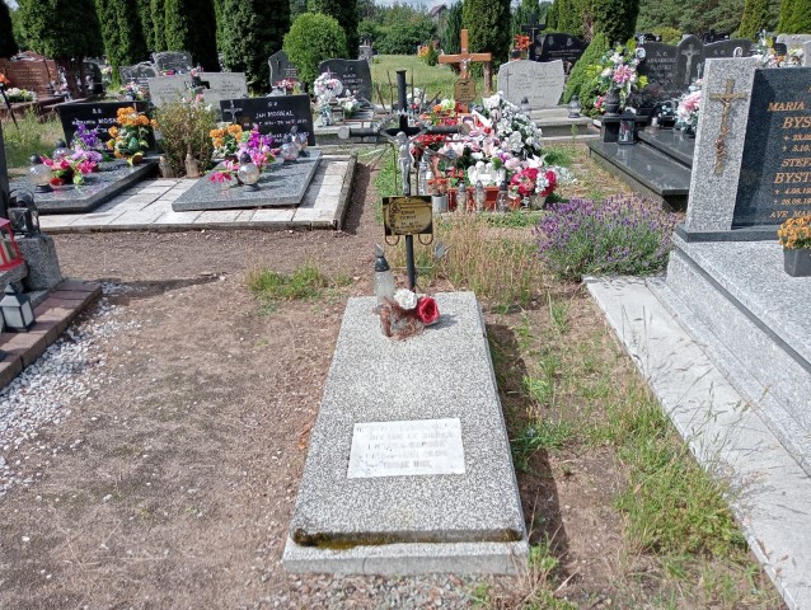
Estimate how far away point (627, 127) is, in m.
6.31
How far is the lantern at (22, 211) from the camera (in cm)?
374.1
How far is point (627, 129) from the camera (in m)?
6.31
